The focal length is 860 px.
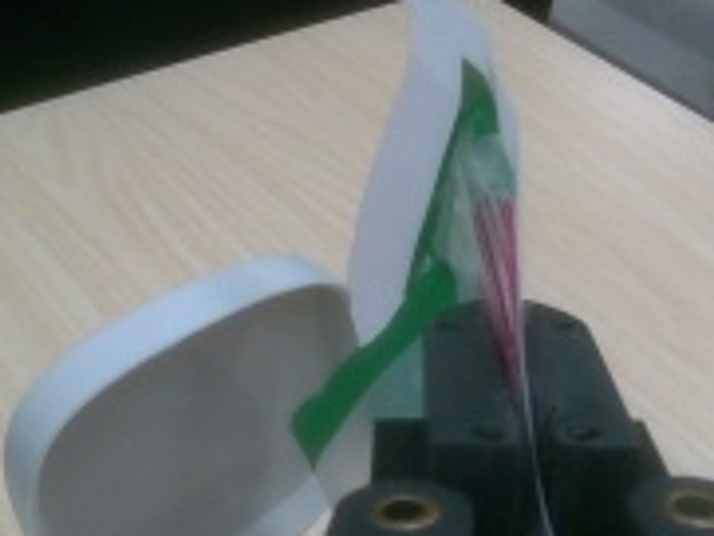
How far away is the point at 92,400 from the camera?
0.446 ft

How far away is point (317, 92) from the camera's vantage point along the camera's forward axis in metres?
0.539

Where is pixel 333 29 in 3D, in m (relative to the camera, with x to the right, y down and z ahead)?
(-0.015, -0.163, 0.599)

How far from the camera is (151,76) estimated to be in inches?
21.43

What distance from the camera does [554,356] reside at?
9.4 centimetres

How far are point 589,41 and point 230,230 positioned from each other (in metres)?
1.743

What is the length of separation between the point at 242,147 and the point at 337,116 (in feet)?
0.208

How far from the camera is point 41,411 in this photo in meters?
0.137

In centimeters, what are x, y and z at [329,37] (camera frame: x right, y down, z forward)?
(-1.7, -15.6, 59.2)

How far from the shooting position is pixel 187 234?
1.430 ft

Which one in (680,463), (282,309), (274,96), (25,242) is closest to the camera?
(282,309)

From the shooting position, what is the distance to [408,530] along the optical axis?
0.067 m

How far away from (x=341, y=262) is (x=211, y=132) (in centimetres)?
13.1

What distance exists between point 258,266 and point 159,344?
24 mm

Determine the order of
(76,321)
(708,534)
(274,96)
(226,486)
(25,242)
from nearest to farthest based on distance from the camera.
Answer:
(708,534), (226,486), (76,321), (25,242), (274,96)

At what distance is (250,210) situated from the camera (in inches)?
17.79

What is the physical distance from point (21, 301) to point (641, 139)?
360mm

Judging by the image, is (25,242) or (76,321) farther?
(25,242)

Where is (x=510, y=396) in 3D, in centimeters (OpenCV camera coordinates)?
(1.6, 1.3, 8.7)

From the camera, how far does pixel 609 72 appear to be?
1.894ft

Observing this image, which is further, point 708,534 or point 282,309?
point 282,309

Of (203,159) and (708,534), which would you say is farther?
(203,159)

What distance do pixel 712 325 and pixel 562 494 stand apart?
36.0cm
